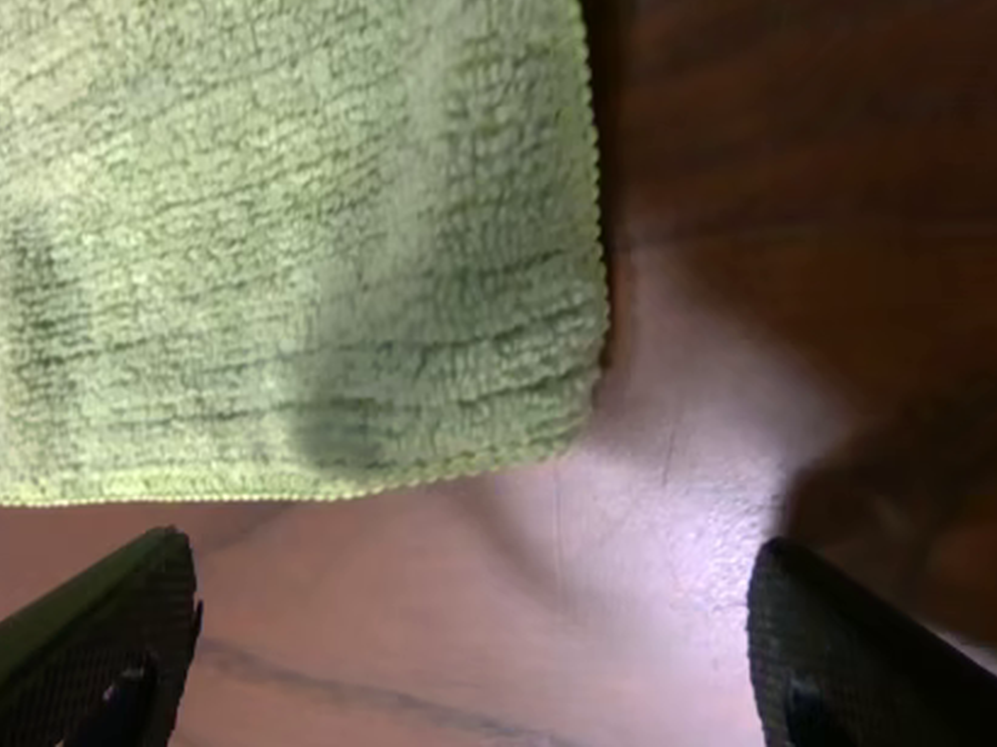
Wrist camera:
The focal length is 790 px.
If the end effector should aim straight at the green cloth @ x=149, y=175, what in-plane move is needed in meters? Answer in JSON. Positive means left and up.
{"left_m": 0.053, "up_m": 0.037}
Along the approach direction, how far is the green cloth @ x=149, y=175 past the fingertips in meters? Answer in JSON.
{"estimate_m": 0.055}
